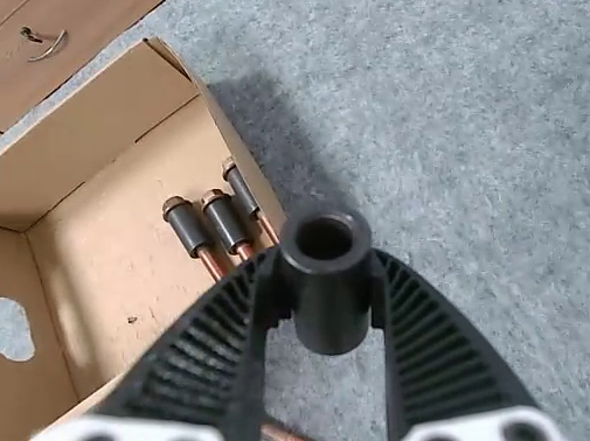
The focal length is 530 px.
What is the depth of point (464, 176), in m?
0.301
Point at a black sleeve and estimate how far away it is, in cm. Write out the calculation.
Location: (328, 312)
Opposite edges: (285, 283), (373, 283)
Size in the image = 373 - 285 = 88 px
True size ≈ 2.0 cm
Depth = focal length × true size / size in the image = 530 × 2.0 / 88 = 12.0 cm
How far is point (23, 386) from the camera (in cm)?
31.9
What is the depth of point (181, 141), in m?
0.375
